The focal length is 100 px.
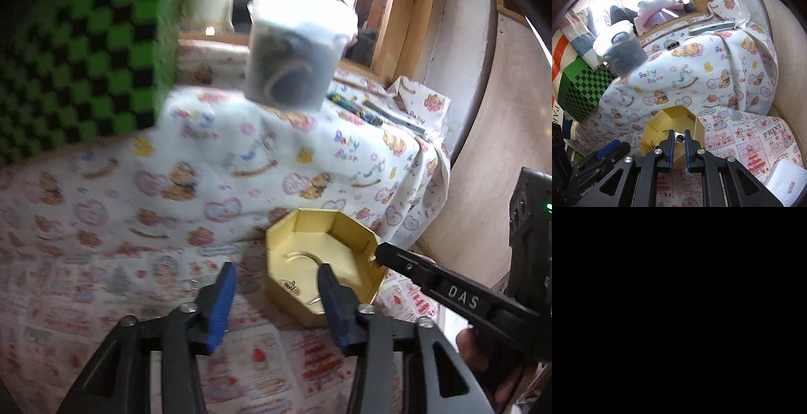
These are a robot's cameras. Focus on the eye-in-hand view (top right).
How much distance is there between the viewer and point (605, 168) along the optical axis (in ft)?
0.252

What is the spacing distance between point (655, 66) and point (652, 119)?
117 mm

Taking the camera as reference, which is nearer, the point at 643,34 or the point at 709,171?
the point at 709,171

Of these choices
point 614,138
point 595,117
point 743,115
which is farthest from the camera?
point 614,138

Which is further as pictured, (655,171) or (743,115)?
(743,115)

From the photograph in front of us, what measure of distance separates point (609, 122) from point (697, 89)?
10.27 inches

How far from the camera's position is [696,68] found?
0.476 ft

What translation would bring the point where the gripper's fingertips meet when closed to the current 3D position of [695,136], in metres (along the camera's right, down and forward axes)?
(0.022, 0.005, 0.006)

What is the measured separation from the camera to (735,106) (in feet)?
0.694

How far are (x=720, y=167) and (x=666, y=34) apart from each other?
0.269m

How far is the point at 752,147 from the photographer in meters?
0.127

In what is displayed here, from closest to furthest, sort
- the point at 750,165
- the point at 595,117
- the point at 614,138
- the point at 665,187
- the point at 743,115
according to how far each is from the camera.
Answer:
the point at 750,165, the point at 665,187, the point at 743,115, the point at 595,117, the point at 614,138

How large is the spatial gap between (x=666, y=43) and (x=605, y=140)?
425 millimetres

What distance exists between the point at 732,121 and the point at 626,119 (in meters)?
0.249

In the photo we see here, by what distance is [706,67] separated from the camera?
0.146 metres

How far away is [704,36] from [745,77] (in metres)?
0.113

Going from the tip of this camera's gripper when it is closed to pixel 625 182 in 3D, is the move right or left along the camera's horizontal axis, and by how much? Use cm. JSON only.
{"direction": "left", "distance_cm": 3.6}

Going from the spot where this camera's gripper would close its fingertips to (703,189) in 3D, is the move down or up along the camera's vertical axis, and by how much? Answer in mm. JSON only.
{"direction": "down", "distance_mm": 16}

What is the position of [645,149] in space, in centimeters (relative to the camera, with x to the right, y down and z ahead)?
(-6.9, 8.4, 17.4)

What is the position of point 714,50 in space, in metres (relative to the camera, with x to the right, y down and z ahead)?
(0.054, -0.089, 0.128)

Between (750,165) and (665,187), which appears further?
(665,187)

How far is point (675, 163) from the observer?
0.402ft

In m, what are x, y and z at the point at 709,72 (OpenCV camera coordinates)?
(0.051, -0.059, 0.152)

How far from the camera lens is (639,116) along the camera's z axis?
8.88 inches

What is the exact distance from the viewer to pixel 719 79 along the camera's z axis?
164mm

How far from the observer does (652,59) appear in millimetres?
153

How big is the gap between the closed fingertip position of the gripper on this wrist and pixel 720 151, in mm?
80
